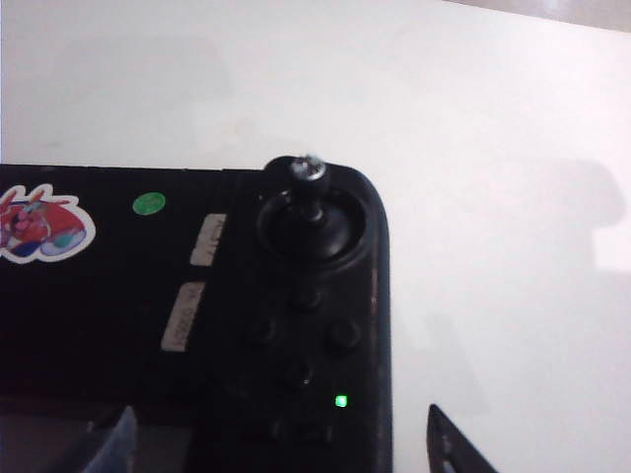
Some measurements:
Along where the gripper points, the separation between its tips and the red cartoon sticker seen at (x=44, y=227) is 5.1 cm.
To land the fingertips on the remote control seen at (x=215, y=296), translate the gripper 1.7 cm left, 1.2 cm up and 2.3 cm forward.
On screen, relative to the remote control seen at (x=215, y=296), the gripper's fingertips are lower.
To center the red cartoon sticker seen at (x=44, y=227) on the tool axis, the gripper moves 7.4 cm left and 1.4 cm up.
